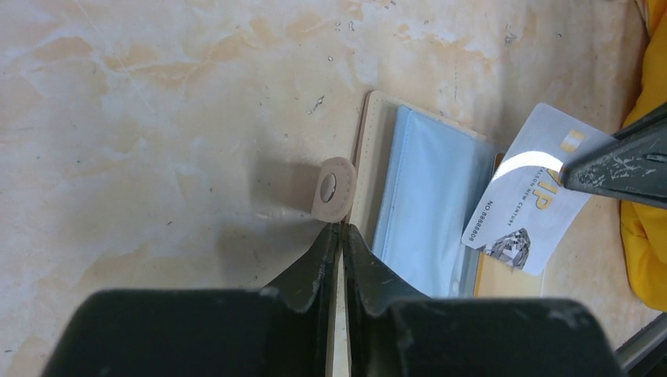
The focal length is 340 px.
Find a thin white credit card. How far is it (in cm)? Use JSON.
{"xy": [526, 210], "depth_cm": 18.7}
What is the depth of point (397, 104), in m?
0.166
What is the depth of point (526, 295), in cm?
22.6
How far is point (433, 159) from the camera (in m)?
0.169
